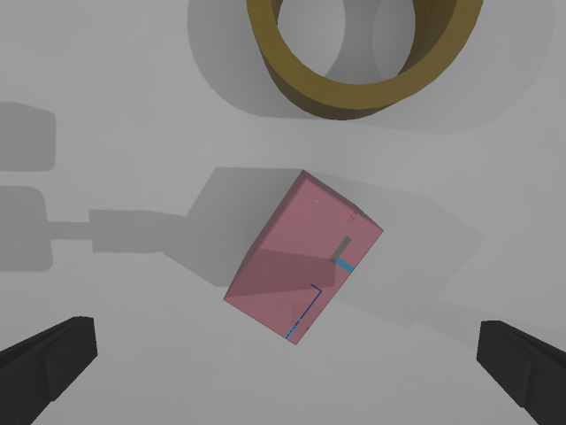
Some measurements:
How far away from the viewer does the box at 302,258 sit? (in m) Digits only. 0.129
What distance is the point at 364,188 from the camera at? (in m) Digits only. 0.186
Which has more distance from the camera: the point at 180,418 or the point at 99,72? point at 180,418
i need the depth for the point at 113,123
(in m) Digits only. 0.185
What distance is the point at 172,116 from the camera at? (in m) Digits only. 0.183
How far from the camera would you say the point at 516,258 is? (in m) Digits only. 0.190
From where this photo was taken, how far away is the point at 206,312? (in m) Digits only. 0.207
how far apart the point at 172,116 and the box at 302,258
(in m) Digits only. 0.119
